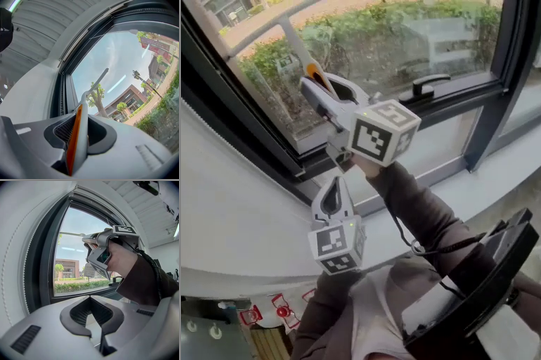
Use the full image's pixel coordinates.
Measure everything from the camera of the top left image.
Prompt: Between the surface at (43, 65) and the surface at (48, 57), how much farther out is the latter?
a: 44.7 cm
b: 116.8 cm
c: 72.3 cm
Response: a: 44.7 cm

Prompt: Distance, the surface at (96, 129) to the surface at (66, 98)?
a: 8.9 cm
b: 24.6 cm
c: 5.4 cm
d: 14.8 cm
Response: b: 24.6 cm

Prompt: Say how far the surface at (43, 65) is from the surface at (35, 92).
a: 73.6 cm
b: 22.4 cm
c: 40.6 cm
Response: c: 40.6 cm

